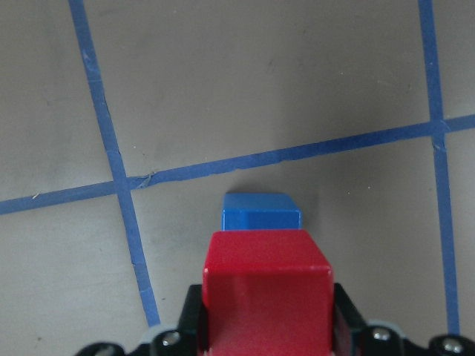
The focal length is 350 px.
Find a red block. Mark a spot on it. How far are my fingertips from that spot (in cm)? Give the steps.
Where the fingertips would meet: pixel (264, 302), depth: about 16.0 cm
Red block: pixel (268, 278), depth: about 13.1 cm
Ahead = object depth - fingertip depth = 13.1 - 16.0 = -2.9 cm
Right of the fingertips: about -0.1 cm
Down from the fingertips: about -2.0 cm
Distance = sqrt(ahead^2 + right^2 + down^2) = sqrt((-2.9)^2 + (-0.1)^2 + (-2.0)^2) = 3.5 cm
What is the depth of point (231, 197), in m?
0.246
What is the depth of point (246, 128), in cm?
25.2
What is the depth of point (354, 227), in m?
0.265
